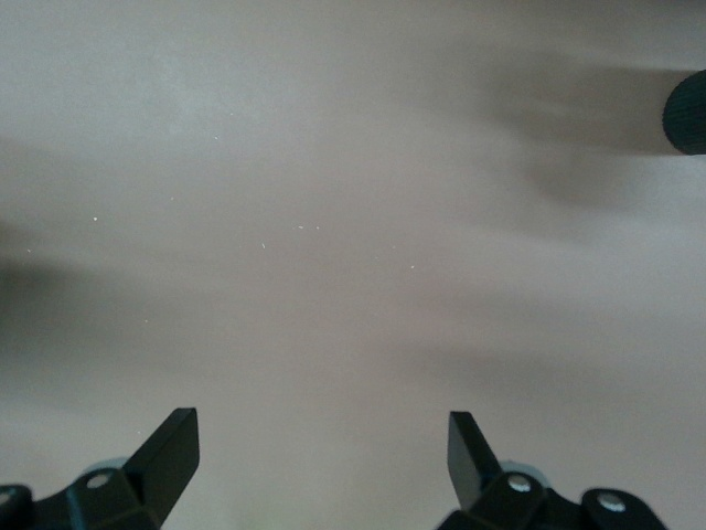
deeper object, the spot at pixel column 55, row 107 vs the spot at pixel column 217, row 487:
The spot at pixel column 217, row 487.
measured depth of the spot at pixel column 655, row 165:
20.4 in.
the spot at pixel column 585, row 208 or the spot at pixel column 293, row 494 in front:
The spot at pixel column 585, row 208.
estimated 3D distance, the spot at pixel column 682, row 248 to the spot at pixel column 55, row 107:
31.5 in.
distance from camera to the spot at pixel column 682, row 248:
21.2 in.
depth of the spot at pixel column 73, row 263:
21.9 in.
